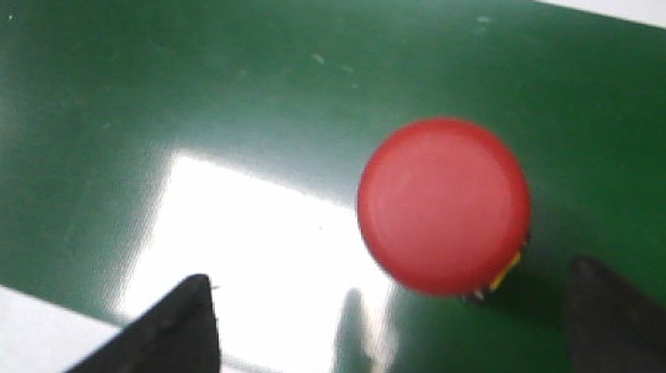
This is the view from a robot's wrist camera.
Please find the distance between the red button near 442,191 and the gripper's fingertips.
approximately 26 millimeters

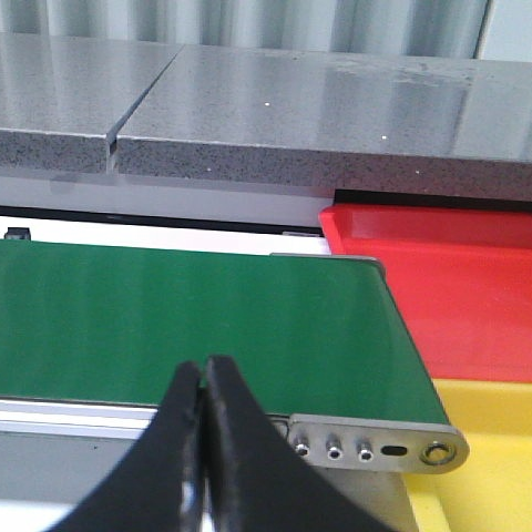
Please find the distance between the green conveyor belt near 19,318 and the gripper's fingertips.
approximately 216 millimeters

